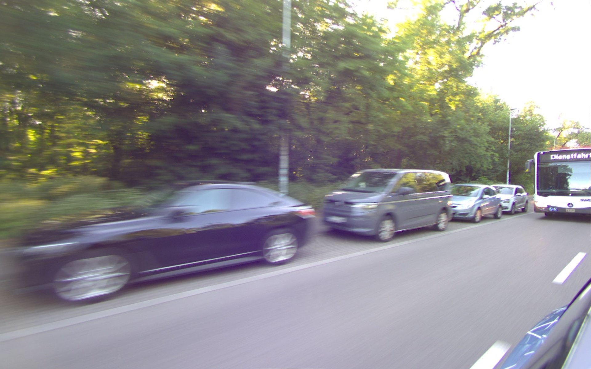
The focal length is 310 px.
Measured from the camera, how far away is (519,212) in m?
15.8

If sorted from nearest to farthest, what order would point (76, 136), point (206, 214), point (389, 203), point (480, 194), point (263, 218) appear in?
point (206, 214)
point (263, 218)
point (389, 203)
point (480, 194)
point (76, 136)

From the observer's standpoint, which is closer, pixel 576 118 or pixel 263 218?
pixel 263 218

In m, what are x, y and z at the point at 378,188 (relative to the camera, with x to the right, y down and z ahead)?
(2.33, 0.20, 8.16)

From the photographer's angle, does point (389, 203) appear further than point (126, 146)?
No

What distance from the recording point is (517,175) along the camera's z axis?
35.9 metres

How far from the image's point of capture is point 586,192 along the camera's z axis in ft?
40.3

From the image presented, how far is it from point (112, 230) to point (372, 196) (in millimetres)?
5704

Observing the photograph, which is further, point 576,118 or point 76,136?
point 576,118

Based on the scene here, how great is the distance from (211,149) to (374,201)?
5.60 metres

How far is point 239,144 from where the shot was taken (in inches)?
396

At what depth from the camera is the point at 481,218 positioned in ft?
39.3

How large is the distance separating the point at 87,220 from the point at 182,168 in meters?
5.73

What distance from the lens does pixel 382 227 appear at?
7.60 meters

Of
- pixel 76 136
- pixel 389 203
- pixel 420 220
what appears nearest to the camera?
pixel 389 203

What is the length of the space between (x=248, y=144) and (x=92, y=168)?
14.6 meters

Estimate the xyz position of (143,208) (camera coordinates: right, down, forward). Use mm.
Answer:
(-2216, 405, 4585)

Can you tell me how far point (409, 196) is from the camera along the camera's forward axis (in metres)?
8.34

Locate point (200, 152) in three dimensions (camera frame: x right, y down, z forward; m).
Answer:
(-2.97, -0.88, 9.98)

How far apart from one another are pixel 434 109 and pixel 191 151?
1398cm

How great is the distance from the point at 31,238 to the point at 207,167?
6636 mm

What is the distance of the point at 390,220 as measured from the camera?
7.81m

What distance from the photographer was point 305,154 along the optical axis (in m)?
12.7
